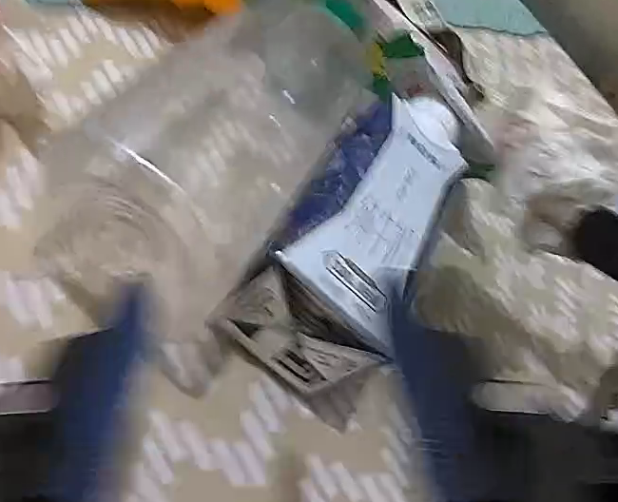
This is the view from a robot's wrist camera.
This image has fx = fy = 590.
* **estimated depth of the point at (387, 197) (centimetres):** 20
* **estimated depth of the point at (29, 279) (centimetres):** 17
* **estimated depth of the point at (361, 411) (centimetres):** 21
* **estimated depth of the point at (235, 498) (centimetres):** 17
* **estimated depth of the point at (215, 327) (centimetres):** 20
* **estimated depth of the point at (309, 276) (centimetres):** 16
